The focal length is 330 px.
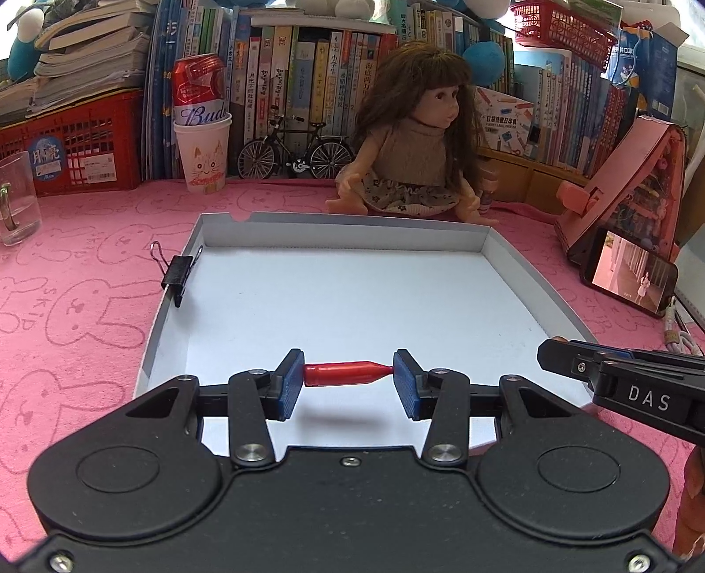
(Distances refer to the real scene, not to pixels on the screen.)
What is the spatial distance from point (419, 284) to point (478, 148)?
305mm

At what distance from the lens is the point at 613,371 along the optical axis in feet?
0.337

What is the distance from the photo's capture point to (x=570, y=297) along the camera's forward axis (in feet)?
1.025

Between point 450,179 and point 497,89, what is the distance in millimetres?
231

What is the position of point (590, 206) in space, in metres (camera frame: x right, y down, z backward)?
(0.333, -0.099, -0.360)

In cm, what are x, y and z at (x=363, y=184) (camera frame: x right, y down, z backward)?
(1.6, -11.3, -38.5)

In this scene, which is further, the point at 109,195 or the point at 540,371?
the point at 109,195

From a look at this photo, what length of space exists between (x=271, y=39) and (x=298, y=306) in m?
0.389

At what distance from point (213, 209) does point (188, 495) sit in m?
0.365

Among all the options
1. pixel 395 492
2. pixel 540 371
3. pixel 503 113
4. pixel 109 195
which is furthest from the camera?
pixel 503 113

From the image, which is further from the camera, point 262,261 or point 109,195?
point 109,195

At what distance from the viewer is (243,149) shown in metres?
0.440

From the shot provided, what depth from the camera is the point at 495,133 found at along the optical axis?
1.487ft

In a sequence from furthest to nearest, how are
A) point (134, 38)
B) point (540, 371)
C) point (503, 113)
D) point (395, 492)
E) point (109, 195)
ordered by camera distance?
1. point (503, 113)
2. point (109, 195)
3. point (134, 38)
4. point (540, 371)
5. point (395, 492)

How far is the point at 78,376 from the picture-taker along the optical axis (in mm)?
152

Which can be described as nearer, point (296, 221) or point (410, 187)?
point (296, 221)

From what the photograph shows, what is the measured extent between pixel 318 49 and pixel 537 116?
1.234ft

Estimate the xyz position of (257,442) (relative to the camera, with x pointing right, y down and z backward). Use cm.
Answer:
(-2.0, 3.6, -6.3)

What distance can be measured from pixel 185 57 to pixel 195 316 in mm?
367

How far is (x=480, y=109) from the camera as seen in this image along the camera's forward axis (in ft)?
1.411

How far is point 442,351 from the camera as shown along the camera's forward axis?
223mm

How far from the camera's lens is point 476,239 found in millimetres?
344

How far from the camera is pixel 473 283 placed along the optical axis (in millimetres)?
300
